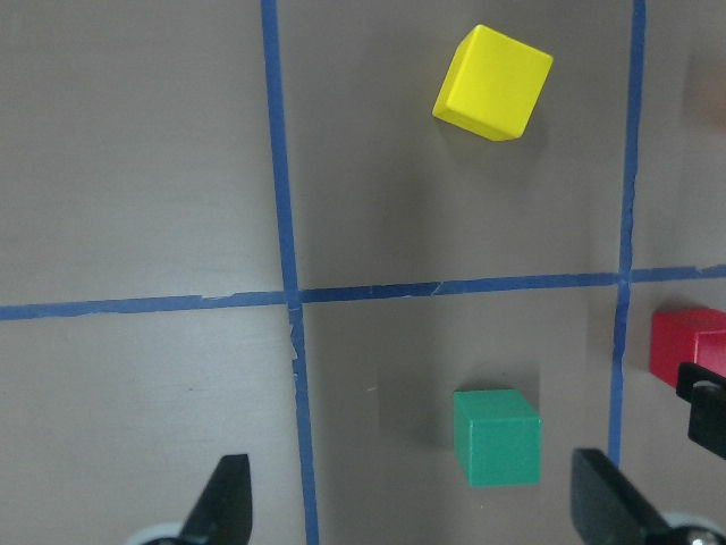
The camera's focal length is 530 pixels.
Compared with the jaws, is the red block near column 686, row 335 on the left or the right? right
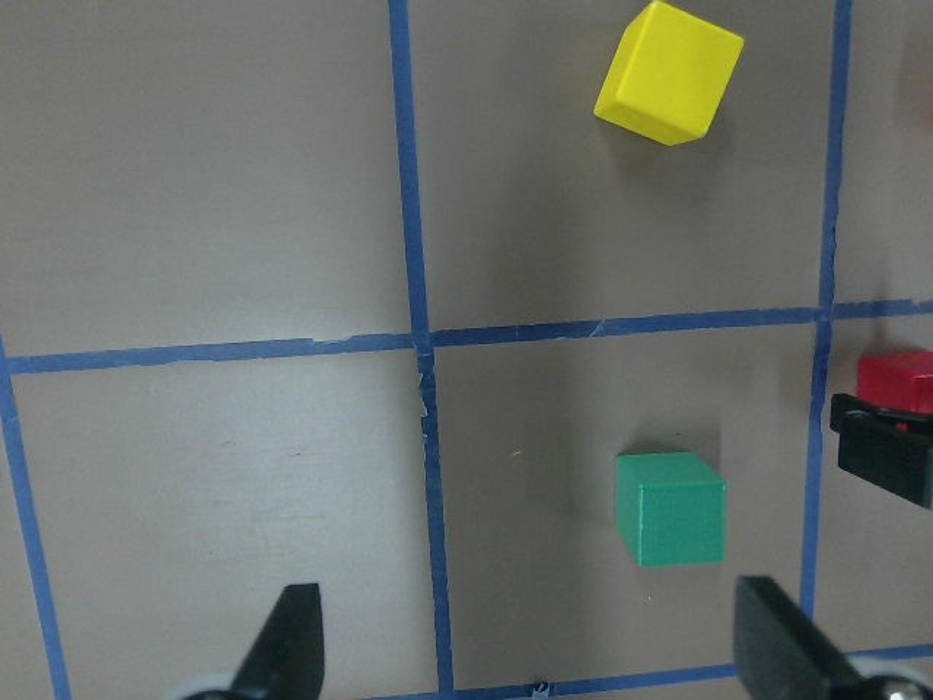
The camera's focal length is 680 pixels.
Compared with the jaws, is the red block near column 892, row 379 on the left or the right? right
